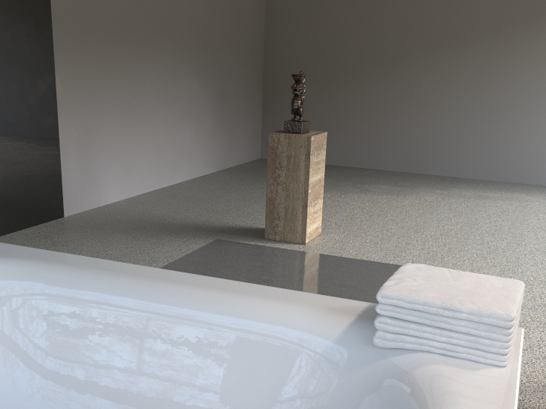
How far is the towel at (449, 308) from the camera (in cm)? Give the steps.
Edge pixels: (376, 298), (519, 322)
Real span ≈ 36.0 cm
Span in the image = sqrt((519 - 376)^2 + (322 - 298)^2) = 145 px
Focal length ≈ 670 px
Depth = focal length * real span / span in the image = 670 * 36.0 / 145 = 166.3 cm
